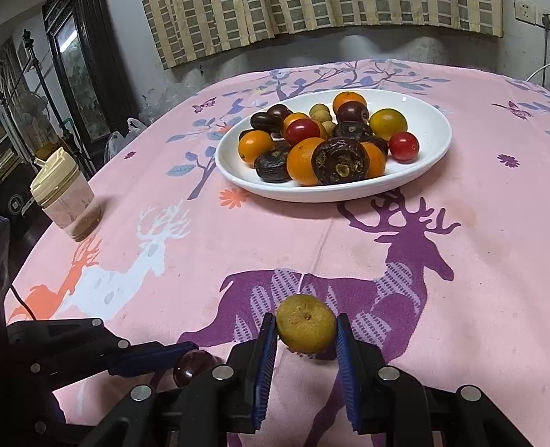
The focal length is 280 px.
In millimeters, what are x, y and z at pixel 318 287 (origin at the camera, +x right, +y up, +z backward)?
(28, -41, -173)

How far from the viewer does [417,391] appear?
61 millimetres

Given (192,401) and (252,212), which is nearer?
(192,401)

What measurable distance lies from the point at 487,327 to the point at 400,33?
1030 mm

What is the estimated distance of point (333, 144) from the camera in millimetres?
186

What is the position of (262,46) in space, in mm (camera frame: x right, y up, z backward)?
(-73, 748, -986)

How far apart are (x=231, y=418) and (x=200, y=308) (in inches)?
5.27

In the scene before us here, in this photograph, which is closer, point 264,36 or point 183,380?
point 183,380

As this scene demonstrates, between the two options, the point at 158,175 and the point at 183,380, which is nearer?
the point at 183,380

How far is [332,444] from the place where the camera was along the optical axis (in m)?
0.102

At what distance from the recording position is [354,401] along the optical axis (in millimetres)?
66

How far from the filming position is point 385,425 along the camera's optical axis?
0.189 ft

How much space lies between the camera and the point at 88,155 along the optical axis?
1.641m

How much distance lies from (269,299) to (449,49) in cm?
105.4

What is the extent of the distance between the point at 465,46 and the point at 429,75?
538 millimetres

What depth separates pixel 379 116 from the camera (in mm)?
255

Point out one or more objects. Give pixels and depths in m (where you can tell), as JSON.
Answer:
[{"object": "tablecloth", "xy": [506, 261], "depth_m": 0.138}, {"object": "white oval plate", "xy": [430, 127], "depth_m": 0.254}, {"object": "small yellow-brown round fruit", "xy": [306, 323], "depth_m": 0.106}, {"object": "plastic jar", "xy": [65, 198]}]

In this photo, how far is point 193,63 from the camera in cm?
116.2
